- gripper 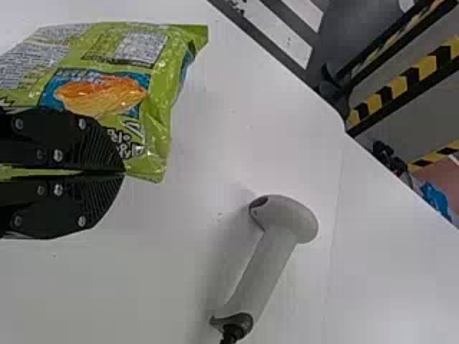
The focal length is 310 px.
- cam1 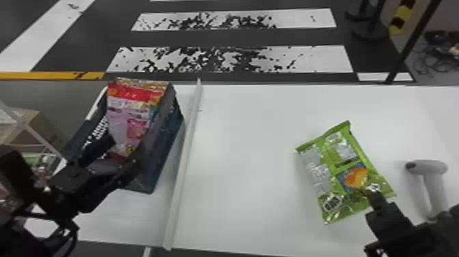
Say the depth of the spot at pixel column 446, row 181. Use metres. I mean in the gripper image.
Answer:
2.94 meters
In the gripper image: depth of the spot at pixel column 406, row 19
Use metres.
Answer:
2.20 meters
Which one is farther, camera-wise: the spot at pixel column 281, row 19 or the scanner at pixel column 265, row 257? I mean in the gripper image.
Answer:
the spot at pixel column 281, row 19
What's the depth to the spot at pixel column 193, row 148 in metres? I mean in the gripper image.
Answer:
0.39 meters
